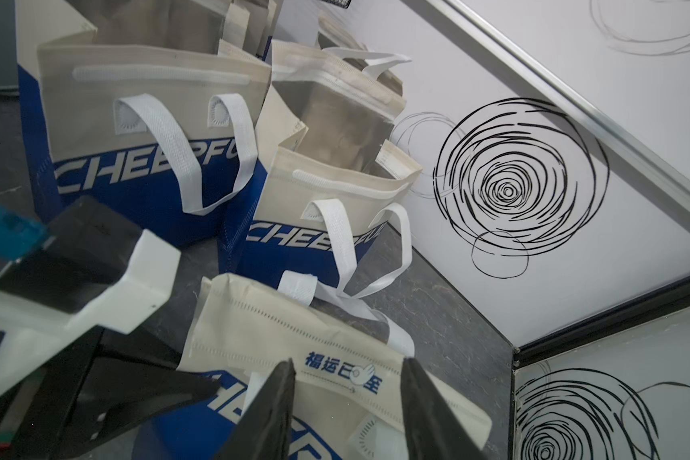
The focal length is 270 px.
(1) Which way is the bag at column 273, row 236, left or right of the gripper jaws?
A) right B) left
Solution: B)
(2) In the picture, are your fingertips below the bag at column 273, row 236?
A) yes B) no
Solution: A)
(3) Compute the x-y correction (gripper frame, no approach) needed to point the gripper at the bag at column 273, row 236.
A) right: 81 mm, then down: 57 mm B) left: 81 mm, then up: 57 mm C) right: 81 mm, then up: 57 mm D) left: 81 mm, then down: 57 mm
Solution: D)
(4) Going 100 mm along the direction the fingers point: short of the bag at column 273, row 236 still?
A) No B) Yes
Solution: B)
